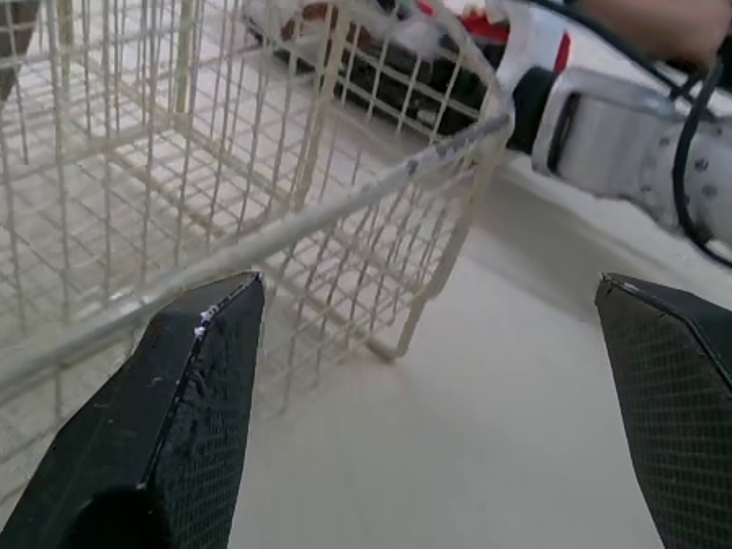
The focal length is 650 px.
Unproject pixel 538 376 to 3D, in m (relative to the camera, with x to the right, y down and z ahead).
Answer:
(0.071, 0.042, 0.269)

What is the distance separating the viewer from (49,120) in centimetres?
31.8

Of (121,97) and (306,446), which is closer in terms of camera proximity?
(306,446)

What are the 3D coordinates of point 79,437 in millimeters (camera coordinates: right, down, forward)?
(-28, 16, 64)

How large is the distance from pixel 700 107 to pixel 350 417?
19.9 cm

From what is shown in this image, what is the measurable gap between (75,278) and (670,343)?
8.76 inches

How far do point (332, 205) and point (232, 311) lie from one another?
64 mm

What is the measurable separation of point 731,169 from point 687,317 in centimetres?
24.0

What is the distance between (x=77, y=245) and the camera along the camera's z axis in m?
0.258

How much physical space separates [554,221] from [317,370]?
0.185m

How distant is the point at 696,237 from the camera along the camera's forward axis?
0.296 m

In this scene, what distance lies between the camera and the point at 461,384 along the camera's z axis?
0.840 feet

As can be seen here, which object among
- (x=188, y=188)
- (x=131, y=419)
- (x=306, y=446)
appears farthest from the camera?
(x=188, y=188)

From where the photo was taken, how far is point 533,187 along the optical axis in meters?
0.388

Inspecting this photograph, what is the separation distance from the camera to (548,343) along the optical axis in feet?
0.937

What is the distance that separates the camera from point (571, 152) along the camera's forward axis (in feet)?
1.082

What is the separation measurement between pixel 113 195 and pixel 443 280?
6.01 inches

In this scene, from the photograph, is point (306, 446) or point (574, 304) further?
point (574, 304)

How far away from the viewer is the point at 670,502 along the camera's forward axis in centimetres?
7.9

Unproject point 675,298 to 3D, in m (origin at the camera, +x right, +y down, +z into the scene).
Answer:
(0.040, 0.003, 0.084)

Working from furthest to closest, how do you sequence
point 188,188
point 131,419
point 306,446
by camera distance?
point 188,188 → point 306,446 → point 131,419

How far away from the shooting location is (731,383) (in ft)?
0.221

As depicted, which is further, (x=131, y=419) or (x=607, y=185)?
(x=607, y=185)
